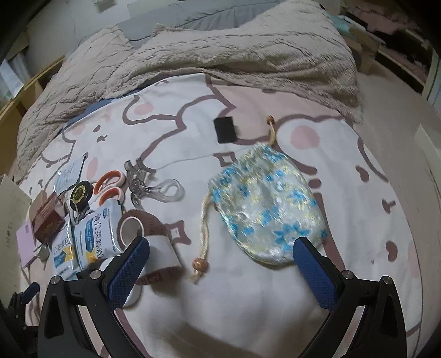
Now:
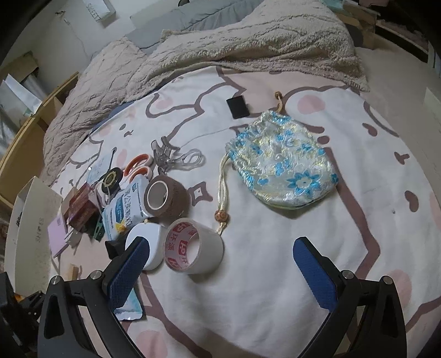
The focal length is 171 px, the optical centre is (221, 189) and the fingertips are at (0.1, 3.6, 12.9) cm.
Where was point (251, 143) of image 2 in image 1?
[238, 182]
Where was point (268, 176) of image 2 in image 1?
[254, 225]
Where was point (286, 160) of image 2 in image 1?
[274, 207]
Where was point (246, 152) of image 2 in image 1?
[232, 193]
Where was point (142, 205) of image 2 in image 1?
[115, 239]
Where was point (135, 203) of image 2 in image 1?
[106, 234]
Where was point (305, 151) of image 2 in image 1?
[297, 199]
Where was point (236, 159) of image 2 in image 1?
[220, 201]
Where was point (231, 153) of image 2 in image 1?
[214, 192]
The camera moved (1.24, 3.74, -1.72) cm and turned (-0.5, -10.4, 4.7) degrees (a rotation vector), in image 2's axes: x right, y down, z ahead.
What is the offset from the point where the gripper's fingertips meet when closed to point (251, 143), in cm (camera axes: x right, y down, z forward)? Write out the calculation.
In image 1: (238, 182)
Lens distortion: small
Corrected for the turn = (238, 182) rotated by (0.5, 10.4, -4.7) degrees = (270, 178)
Disparity in y = 178 − 143 = 35 px
Pixels from centre = 178 − 189 = -11 px
Depth = (focal length × move down − pixels from centre × move ahead) / disparity = (171 × 3.74 − (-11) × (-1.72)) / 35 = (639.54 − 18.92) / 35 = 620.62 / 35 = 17.7 cm
Right of the camera ≈ 3.2 cm
Down from the camera ≈ -5.0 cm
Offset = (right, down, depth) − fingertips = (3.2, -5.0, 17.7) − (0.1, 3.6, 12.9) = (3.1, -8.6, 4.8) cm
Is that point where the fingertips would close? no
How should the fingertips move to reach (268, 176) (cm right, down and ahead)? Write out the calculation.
In image 1: (254, 225)
Lens distortion: small
Corrected for the turn = (254, 225) rotated by (0.5, 10.4, -4.7) degrees = (291, 221)
Disparity in y = 221 − 176 = 45 px
Pixels from centre = 221 − 189 = 32 px
Depth = (focal length × move down − pixels from centre × move ahead) / disparity = (171 × 3.74 − 32 × (-1.72)) / 45 = (639.54 − (-55.04)) / 45 = 694.58 / 45 = 15.4 cm
Right of the camera ≈ 4.4 cm
Down from the camera ≈ -1.2 cm
Offset = (right, down, depth) − fingertips = (4.4, -1.2, 15.4) − (0.1, 3.6, 12.9) = (4.3, -4.8, 2.5) cm
Is that point where the fingertips would close? no
